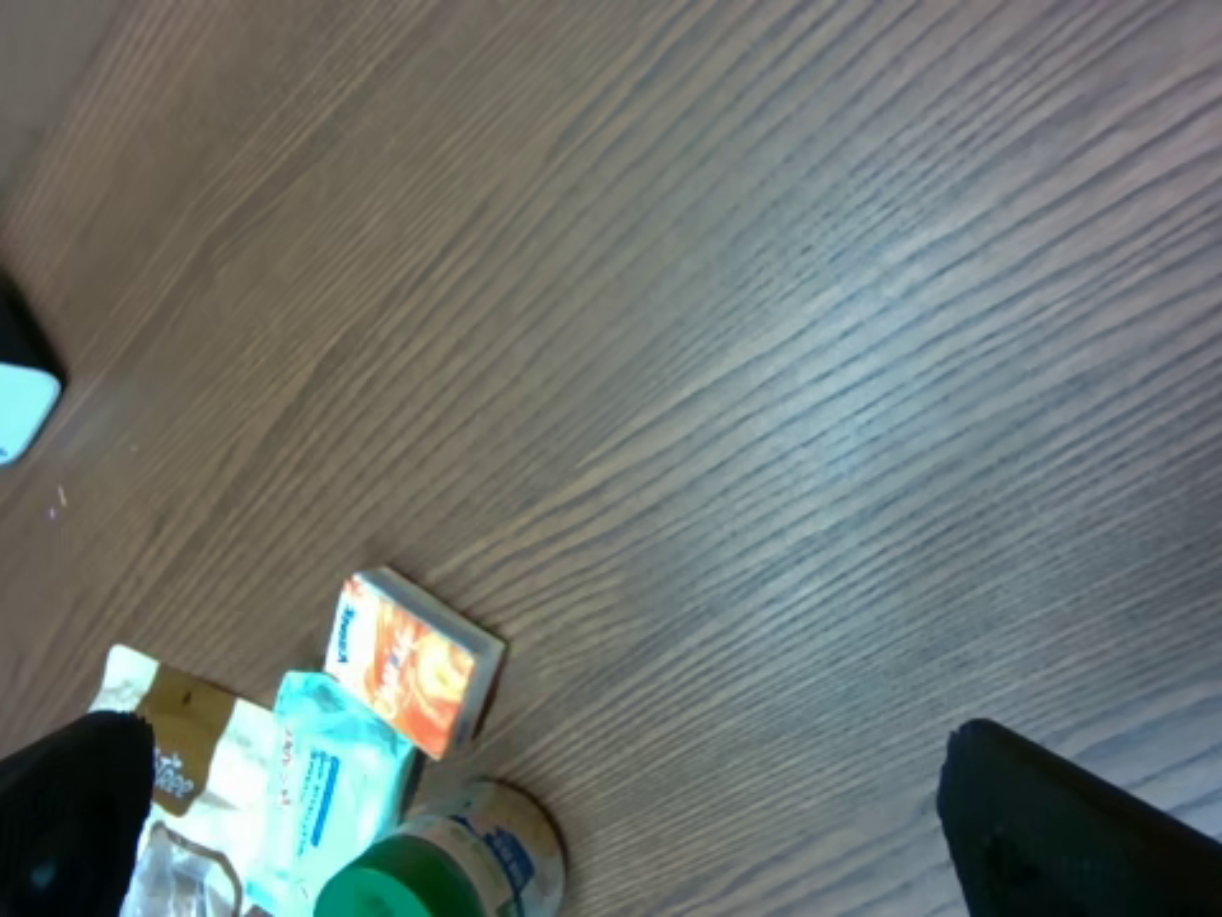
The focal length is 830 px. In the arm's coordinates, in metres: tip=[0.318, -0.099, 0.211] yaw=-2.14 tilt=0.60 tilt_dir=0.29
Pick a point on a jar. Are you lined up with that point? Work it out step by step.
Jar: pixel (469, 862)
Where the gripper would land if lowered straight down: (844, 526)
Error right in the picture ≈ -0.123 m
Error up in the picture ≈ -0.129 m
Picture right, in the arm's axes = (cos(yaw), sin(yaw)) = (cos(-2.14), sin(-2.14)) = (-0.539, -0.842)
Picture up, in the arm's axes = (-sin(yaw), cos(yaw)) = (0.842, -0.539)
Move = error right * picture right + error up * picture up = -0.123 * (-0.539, -0.842) + (-0.129) * (0.842, -0.539) = (-0.042, 0.173) m
Target = tip + move = (0.318, -0.099) + (-0.042, 0.173) = (0.276, 0.074) m
Distance to move = sqrt((-0.042)^2 + 0.173^2) = 0.178 m
Lined up (within 0.02 m)? 0.178 >= 0.02, so no
